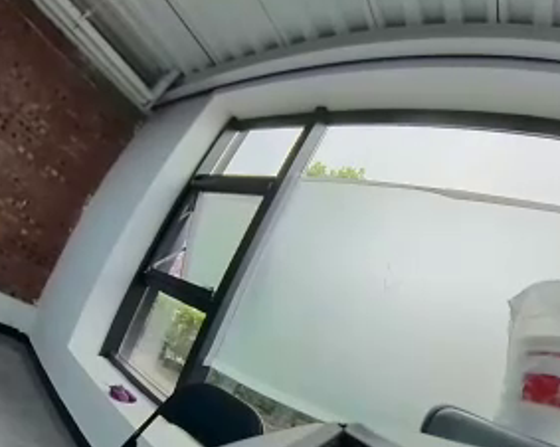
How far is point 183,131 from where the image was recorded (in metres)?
2.35

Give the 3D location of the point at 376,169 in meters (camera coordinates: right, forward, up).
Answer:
(0.537, 1.640, 0.320)

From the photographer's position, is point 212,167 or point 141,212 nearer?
point 141,212

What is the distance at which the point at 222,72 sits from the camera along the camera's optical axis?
2.34 metres

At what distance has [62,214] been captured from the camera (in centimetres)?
256.1

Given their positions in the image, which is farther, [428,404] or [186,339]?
[186,339]

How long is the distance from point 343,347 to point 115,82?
305.5 centimetres

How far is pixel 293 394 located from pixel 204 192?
5.444ft

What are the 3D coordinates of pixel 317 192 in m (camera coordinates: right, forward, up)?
(0.214, 1.741, 0.181)

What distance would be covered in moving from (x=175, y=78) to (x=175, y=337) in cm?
233.4

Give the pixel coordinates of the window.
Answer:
[394,271]

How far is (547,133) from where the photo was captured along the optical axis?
3.846ft

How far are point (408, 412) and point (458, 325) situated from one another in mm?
400

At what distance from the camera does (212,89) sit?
2.53 m

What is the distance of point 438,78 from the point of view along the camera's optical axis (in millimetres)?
1393

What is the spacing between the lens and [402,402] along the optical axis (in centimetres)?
94.9

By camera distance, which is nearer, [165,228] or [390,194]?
[390,194]

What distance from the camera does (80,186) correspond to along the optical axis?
105.10 inches
